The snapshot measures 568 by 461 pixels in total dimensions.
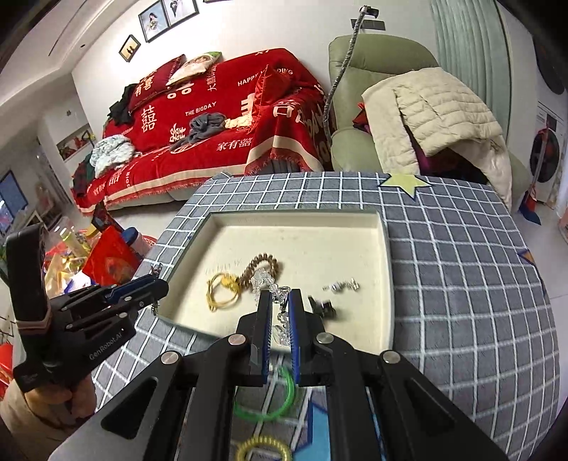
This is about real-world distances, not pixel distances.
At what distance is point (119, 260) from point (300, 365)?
0.657 metres

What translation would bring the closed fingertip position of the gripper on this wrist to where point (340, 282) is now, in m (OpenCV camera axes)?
(0.077, 0.014, 0.132)

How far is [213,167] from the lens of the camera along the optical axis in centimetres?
109.0

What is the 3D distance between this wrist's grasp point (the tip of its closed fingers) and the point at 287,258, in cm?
18.2

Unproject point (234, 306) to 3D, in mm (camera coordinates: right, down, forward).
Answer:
(-55, 83, 271)

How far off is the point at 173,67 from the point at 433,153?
6.645 ft

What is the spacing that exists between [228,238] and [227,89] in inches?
58.47

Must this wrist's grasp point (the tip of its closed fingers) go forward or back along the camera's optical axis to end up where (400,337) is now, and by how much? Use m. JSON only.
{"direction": "forward", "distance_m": 0.068}

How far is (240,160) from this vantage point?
102.3 centimetres

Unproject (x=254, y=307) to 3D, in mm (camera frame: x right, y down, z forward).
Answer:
(-29, 82, 265)

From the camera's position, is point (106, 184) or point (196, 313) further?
point (106, 184)

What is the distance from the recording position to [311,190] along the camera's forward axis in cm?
42.1

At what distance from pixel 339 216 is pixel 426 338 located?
0.212 metres

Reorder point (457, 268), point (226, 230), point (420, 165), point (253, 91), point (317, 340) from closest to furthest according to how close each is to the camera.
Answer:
point (317, 340)
point (457, 268)
point (226, 230)
point (420, 165)
point (253, 91)

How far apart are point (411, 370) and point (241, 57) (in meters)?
1.832

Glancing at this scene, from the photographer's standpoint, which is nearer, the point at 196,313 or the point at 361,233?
the point at 196,313

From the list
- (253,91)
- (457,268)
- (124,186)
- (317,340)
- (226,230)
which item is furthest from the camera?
(124,186)

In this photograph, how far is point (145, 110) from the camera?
151.9 cm

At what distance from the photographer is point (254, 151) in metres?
0.922

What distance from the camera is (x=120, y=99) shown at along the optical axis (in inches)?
65.01

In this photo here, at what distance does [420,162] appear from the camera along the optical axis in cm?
50.9

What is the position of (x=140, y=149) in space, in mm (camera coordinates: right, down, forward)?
(-1375, -932, 1729)

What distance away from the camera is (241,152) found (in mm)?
1015

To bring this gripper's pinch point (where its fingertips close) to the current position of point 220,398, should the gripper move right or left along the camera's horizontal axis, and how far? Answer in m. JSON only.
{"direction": "left", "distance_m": 0.017}

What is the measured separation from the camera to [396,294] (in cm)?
23.5

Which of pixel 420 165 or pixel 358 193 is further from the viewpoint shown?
pixel 420 165

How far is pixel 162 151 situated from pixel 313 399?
1733mm
